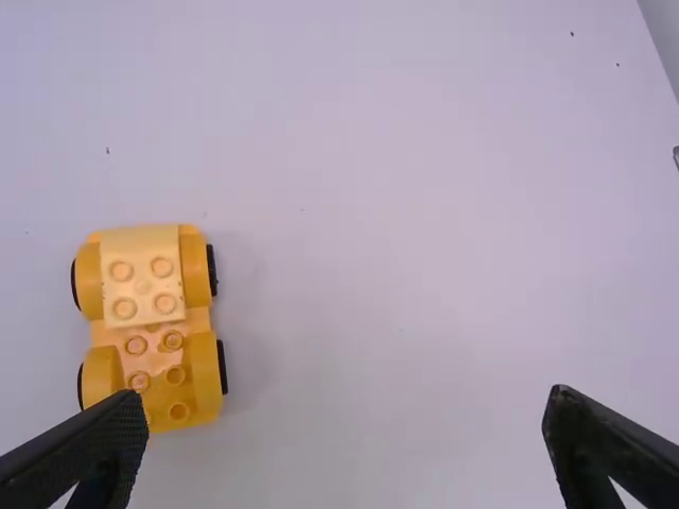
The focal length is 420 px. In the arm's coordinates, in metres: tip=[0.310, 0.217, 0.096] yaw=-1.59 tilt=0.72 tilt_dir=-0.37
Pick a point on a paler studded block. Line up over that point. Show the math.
Paler studded block: at (142, 275)
Going straight down, the gripper lands at: (273, 378)
Offset right in the image ≈ -0.062 m
Offset up in the image ≈ 0.047 m
Image right, in the arm's axes = (cos(yaw), sin(yaw)) = (cos(-1.59), sin(-1.59)) = (-0.019, -1.000)
Image up, in the arm's axes = (-sin(yaw), cos(yaw)) = (1.000, -0.019)
Move = offset right · image right + offset up · image up = -0.062 · (-0.019, -1.000) + 0.047 · (1.000, -0.019) = (0.048, 0.061) m
Goal = tip + move = (0.310, 0.217) + (0.048, 0.061) = (0.358, 0.278) m
Distance to move = √(0.048² + 0.061²) = 0.078 m
Lined up before moving (within 0.02 m)? 0.078 ≥ 0.02, so no
